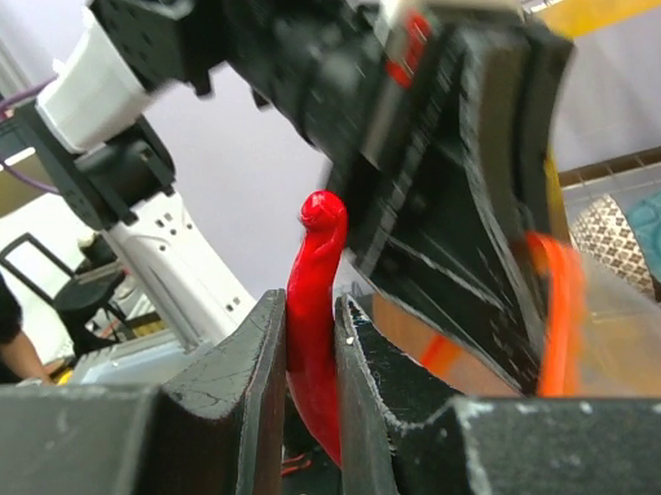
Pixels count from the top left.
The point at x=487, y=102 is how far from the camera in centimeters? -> 14.5
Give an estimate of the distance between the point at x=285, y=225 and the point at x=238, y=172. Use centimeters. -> 10.6
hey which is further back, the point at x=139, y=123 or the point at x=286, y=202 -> point at x=286, y=202
